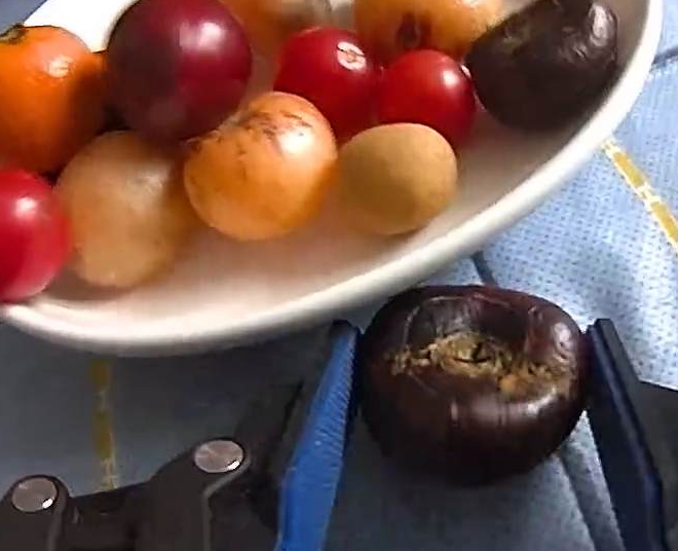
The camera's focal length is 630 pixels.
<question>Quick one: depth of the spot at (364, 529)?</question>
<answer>I'd estimate 0.128 metres.</answer>
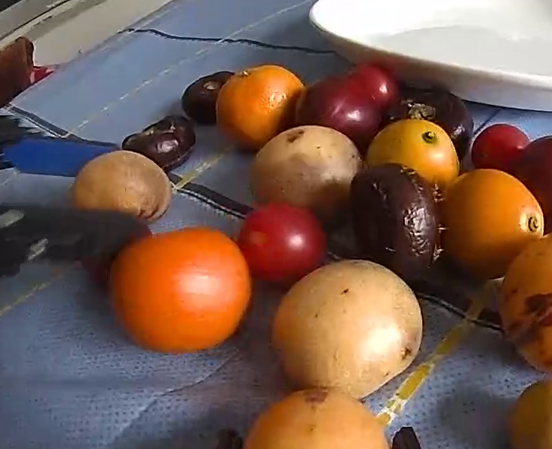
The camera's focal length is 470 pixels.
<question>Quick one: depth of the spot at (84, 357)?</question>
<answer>I'd estimate 0.159 metres.</answer>
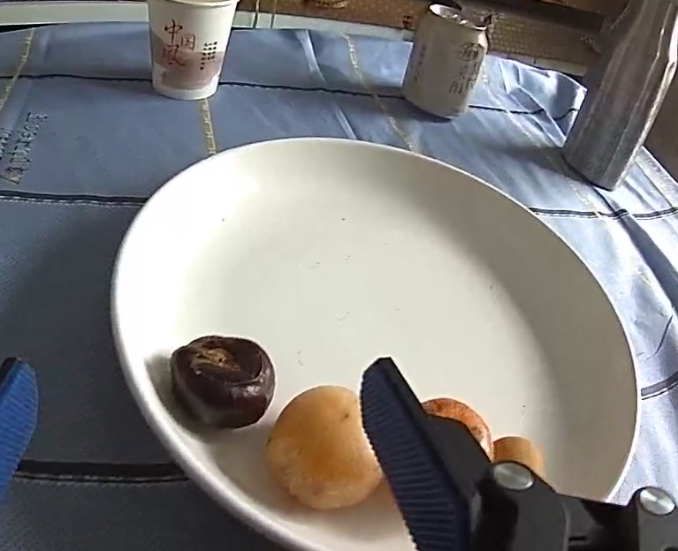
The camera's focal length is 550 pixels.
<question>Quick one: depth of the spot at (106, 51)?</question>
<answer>I'd estimate 0.412 metres.</answer>
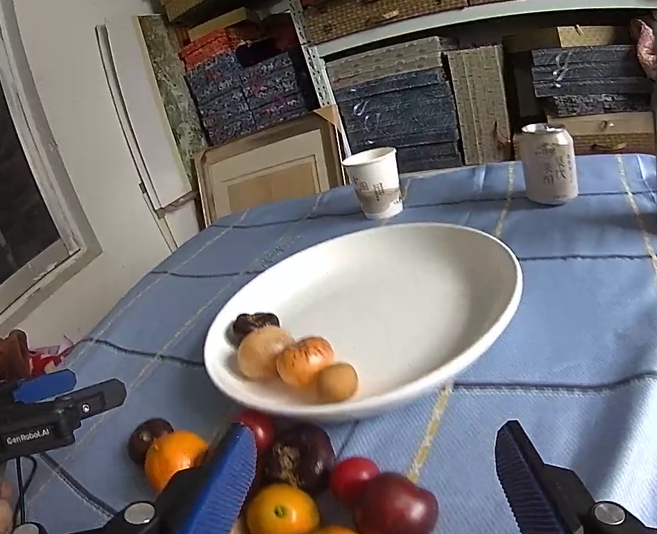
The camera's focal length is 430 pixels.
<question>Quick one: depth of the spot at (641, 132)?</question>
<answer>I'd estimate 0.996 metres.</answer>
